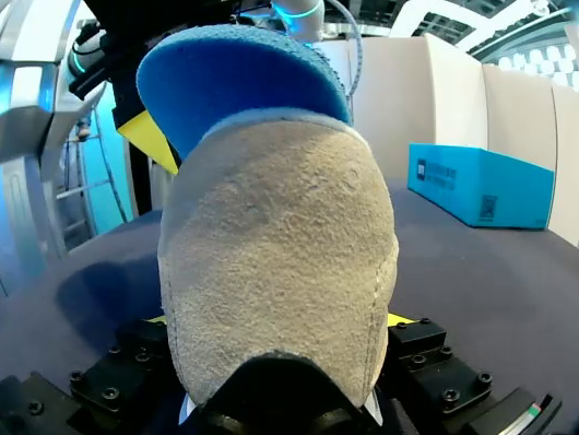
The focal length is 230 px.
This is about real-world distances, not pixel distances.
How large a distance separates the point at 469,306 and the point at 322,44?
218.3 centimetres

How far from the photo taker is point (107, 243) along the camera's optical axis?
0.894 ft

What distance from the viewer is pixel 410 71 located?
1322mm

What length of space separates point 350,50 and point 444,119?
956 millimetres

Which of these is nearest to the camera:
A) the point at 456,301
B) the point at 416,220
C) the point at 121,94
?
the point at 121,94

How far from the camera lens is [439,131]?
133.9 cm

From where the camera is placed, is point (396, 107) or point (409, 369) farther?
point (396, 107)

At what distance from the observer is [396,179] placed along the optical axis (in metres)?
0.80

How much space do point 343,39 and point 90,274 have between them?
2226 millimetres

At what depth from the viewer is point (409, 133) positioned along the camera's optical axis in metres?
1.50

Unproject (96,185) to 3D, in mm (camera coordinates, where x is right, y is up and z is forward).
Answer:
(-1787, 319, 1572)

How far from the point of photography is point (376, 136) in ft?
5.50

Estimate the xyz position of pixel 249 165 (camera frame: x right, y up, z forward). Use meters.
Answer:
(-0.010, 0.013, 0.056)

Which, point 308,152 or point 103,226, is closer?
point 308,152

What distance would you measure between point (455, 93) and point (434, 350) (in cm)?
200.3

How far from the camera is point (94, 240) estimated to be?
277mm

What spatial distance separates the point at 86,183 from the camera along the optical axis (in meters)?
1.55
